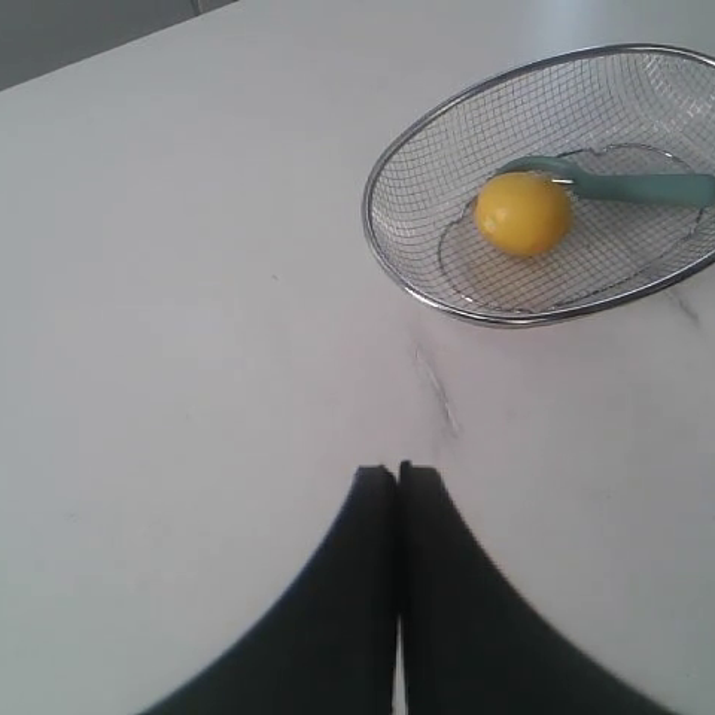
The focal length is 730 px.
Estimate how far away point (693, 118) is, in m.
0.545
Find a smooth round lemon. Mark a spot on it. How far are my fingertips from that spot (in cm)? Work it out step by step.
Where the fingertips would meet: pixel (397, 519), depth ≈ 12.0 cm
Smooth round lemon: pixel (523, 212), depth ≈ 47.8 cm
Forward = object depth − fingertip depth = 47.8 − 12.0 = 35.8 cm
Right of the fingertips ≈ 8.7 cm
Down from the fingertips ≈ -10.5 cm
Distance = √(forward² + right² + down²) = √(35.8² + 8.7² + (-10.5)²) = 38.3 cm
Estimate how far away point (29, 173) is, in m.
0.629
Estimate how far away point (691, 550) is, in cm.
40.1
